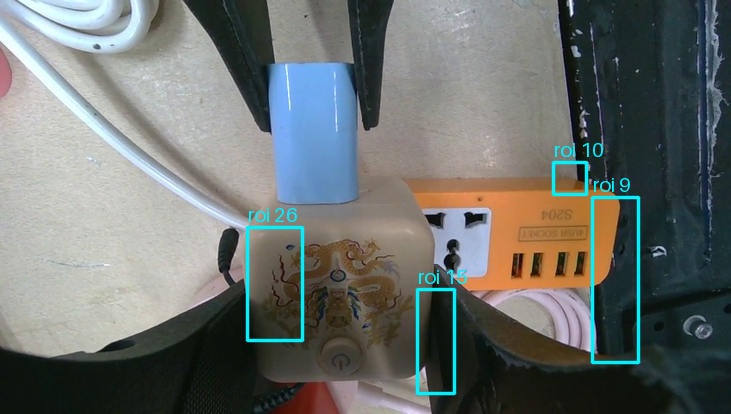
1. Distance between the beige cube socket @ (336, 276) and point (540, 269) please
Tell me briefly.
Roughly 11.9cm.
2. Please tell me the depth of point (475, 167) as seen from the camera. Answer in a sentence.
Its depth is about 19.3cm.
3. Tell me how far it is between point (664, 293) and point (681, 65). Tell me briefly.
About 12.6cm, straight-line.
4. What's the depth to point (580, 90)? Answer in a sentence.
I'd say 18.3cm.
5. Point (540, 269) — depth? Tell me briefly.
Roughly 17.8cm from the viewpoint.
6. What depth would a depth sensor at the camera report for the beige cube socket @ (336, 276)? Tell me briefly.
Approximately 10.2cm.
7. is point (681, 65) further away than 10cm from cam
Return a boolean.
True
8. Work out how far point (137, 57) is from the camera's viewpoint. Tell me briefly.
Estimated at 17.1cm.
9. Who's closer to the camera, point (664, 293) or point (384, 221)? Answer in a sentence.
It's point (384, 221).
